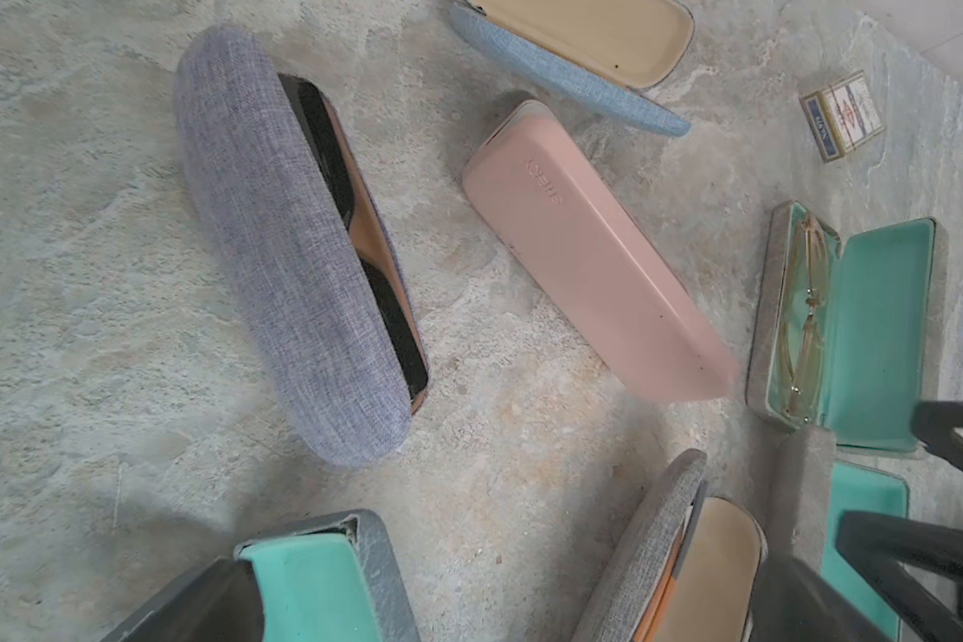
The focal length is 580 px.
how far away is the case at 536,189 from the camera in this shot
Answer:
approximately 27.9 cm
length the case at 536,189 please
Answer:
approximately 17.3 cm
